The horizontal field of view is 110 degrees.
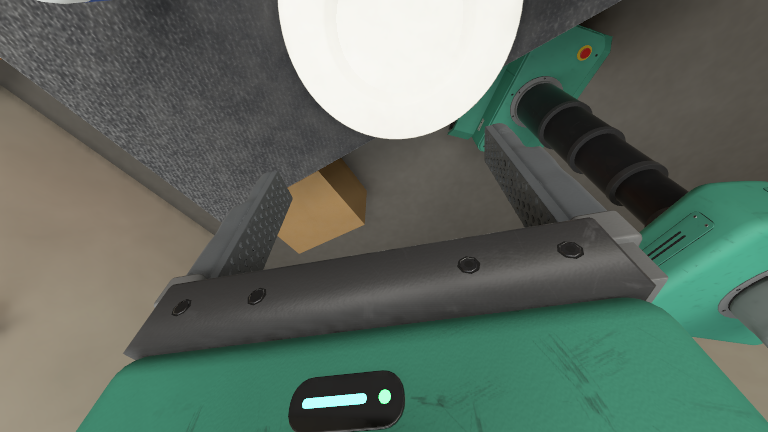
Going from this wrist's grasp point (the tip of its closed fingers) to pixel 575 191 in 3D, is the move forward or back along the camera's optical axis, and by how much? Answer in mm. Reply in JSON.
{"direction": "back", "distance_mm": 63}

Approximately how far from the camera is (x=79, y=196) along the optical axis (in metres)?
1.328

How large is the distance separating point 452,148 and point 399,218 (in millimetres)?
568

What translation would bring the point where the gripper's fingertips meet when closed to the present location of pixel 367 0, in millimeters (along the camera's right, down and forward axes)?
(-21, -273, 231)

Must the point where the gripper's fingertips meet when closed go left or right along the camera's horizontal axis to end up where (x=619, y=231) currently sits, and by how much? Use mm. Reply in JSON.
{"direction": "right", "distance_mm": 63}

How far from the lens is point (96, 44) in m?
0.417

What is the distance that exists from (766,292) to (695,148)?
166.4cm

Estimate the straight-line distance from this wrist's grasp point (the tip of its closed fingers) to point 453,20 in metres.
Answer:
0.371

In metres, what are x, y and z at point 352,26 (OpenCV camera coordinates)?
(-0.046, -0.278, 0.401)

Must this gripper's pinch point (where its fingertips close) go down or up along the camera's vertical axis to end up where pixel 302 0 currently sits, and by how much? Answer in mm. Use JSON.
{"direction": "up", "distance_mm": 265}

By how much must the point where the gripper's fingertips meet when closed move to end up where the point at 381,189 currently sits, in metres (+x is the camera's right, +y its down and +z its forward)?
(-0.013, -0.131, 1.493)

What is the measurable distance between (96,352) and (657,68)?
275.2cm

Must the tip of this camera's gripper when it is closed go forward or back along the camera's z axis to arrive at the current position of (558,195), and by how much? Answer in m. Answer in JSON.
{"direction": "back", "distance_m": 0.063}

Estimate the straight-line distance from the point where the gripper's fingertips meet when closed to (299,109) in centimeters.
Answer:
40.0

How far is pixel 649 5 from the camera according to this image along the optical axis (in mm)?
1073

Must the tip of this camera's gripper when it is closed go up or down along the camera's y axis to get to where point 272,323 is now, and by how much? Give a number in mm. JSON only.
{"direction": "down", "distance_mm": 51}

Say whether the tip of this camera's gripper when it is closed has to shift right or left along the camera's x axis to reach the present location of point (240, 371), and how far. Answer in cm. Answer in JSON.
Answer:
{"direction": "left", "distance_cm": 2.5}

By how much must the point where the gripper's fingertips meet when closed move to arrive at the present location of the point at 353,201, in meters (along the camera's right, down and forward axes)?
(-0.155, -0.047, 1.261)

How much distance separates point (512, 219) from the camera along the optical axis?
5.958 ft

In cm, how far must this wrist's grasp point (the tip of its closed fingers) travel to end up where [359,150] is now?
136.8
